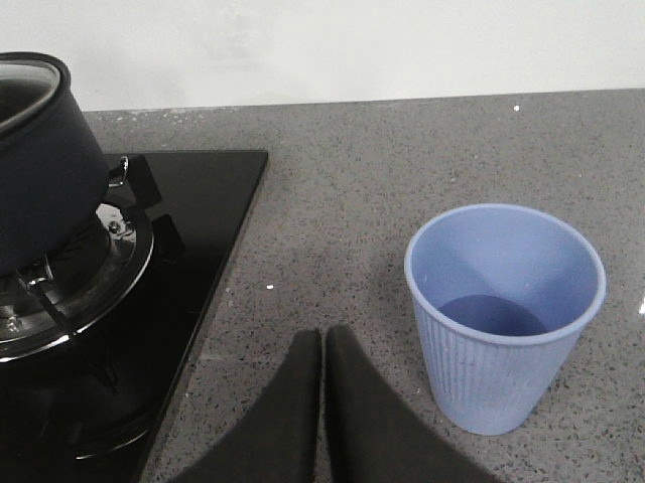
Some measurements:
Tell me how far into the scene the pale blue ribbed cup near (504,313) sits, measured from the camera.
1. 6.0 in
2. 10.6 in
2. 10.6 in
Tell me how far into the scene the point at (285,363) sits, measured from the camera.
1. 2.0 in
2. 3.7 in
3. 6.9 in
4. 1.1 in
2. 3.7 in
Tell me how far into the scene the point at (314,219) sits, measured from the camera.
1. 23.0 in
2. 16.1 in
2. 16.1 in
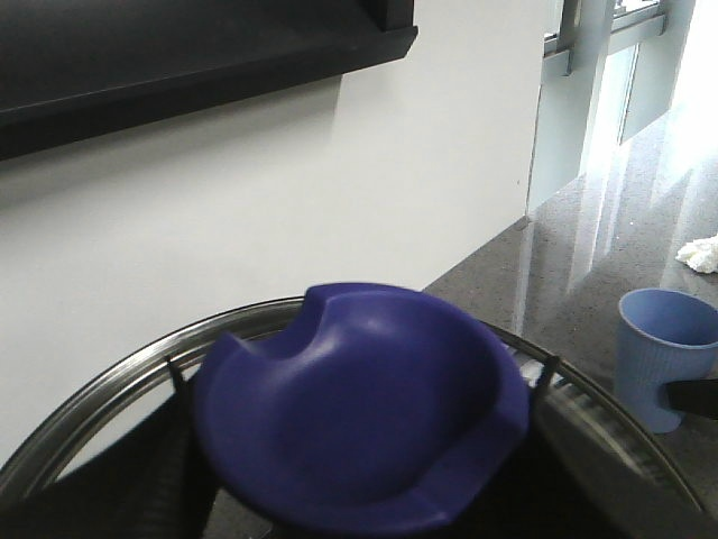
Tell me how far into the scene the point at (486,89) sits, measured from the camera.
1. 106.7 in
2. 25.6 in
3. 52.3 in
2. 25.6 in
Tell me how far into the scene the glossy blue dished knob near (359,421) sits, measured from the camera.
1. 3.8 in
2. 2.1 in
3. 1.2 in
1. 3.8 in
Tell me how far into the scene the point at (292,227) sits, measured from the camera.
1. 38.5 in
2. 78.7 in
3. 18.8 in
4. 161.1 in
3. 18.8 in
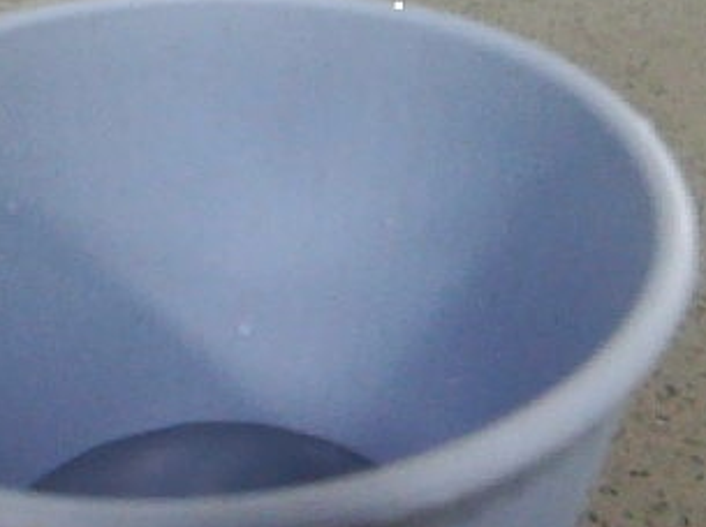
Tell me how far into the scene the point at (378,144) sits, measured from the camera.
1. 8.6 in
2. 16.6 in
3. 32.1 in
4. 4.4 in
4. 4.4 in
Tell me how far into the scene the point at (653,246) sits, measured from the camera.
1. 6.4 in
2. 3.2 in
2. 3.2 in
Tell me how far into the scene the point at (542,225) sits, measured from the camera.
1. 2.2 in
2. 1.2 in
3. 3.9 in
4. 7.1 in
3. 3.9 in
